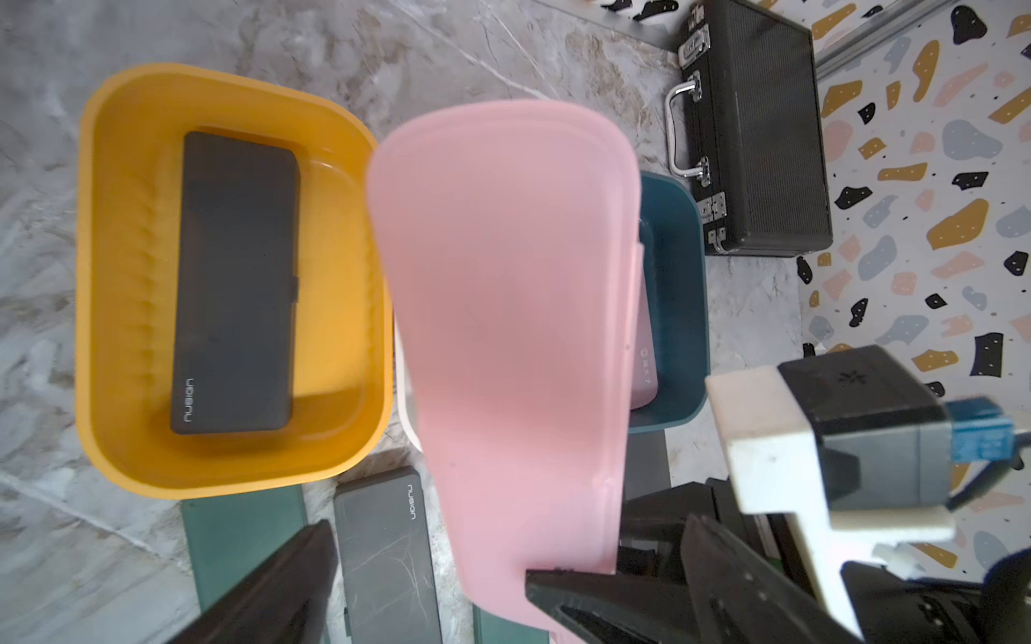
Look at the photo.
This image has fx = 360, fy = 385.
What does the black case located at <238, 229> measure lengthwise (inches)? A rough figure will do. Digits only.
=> 7
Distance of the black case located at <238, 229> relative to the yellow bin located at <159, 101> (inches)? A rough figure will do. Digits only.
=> 3
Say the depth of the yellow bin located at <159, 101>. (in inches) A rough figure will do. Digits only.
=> 9
